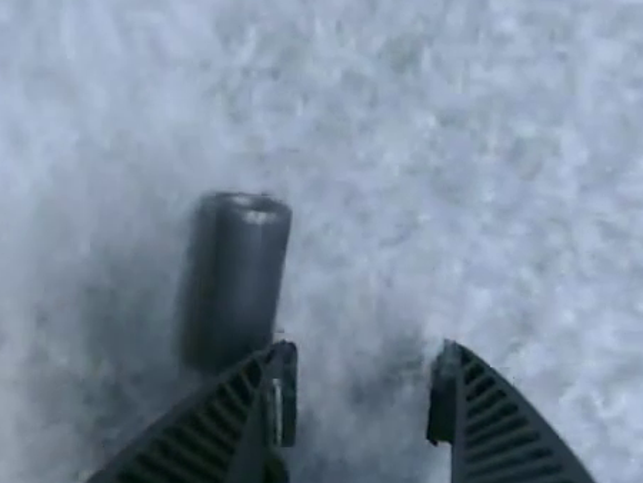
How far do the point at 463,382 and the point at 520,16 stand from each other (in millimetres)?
66

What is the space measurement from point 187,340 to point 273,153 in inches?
1.85

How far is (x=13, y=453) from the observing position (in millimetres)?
167

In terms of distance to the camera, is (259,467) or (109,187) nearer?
(259,467)

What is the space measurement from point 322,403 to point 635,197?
0.075m

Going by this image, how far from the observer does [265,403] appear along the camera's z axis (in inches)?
4.41

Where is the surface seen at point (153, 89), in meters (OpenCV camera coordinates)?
(-0.036, -0.032, 0.139)

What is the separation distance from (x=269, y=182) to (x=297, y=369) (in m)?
0.039

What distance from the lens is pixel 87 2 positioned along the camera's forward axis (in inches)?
5.54

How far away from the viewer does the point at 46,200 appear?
0.497 ft

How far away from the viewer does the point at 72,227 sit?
151mm

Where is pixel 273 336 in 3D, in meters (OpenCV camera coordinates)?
(-0.010, 0.021, 0.139)

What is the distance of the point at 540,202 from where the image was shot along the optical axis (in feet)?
0.390

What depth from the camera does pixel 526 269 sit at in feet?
0.399

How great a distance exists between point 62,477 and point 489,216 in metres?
0.122

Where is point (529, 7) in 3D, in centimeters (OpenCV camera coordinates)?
(3.7, -4.2, 11.4)

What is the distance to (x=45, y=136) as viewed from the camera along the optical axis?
149 millimetres

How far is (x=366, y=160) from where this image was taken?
12.7 cm

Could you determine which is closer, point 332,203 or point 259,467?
point 259,467

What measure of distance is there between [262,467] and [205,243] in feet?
0.166
